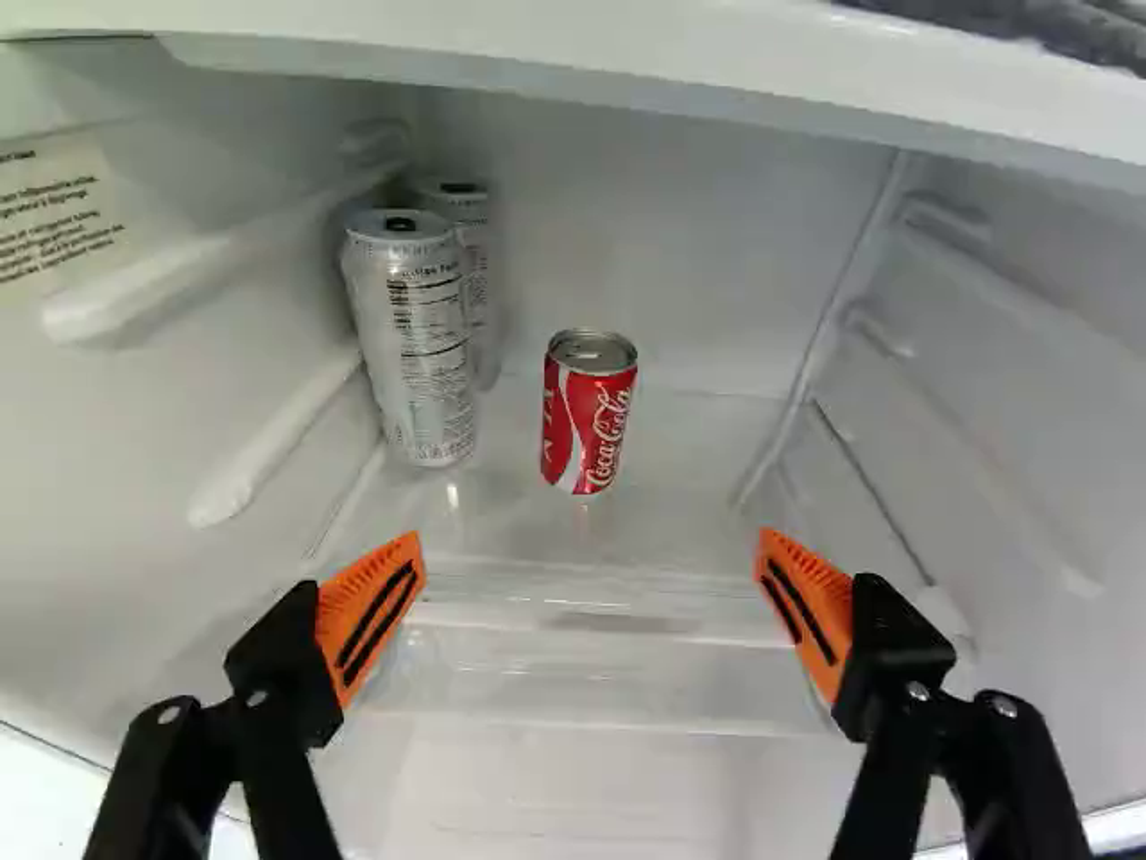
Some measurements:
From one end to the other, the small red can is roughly 11.2 centimetres.
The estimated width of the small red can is 5.2 centimetres.
